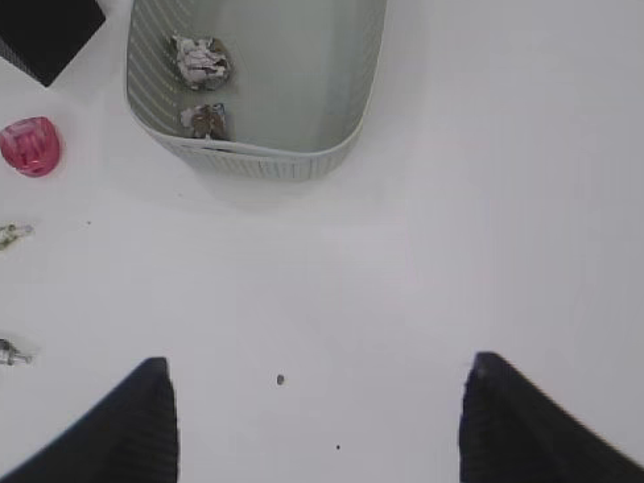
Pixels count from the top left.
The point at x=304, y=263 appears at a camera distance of 46.1 cm.
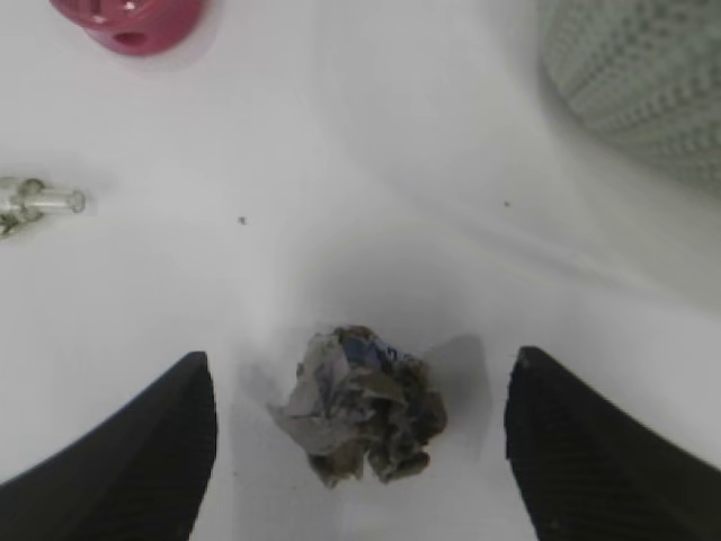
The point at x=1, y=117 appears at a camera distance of 14.6 cm.
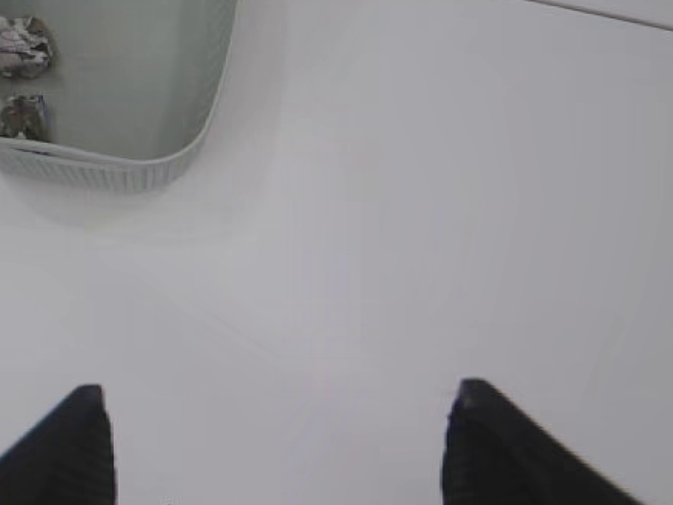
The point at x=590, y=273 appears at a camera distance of 51.1 cm.
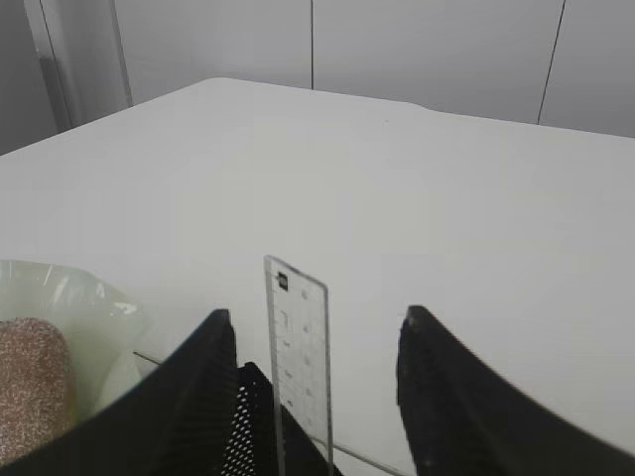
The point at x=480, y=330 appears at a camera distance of 33.3 cm.
